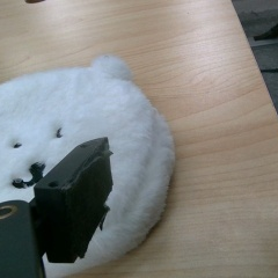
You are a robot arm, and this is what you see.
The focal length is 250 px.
sensor-to-pouch at [22, 144] distance - 160 mm
viewer distance to point [224, 197] - 131 mm
point-to-point distance the pouch at [22, 144]–point [93, 260] - 82 mm
distance point [224, 197] to point [183, 260] - 38 mm
true distance point [196, 117] to point [162, 203] - 69 mm
3D distance between point [218, 240] and point [172, 95] - 109 mm
point [196, 117]/point [162, 203] farther from lens - Point [196, 117]
distance from camera to point [93, 260] - 118 mm
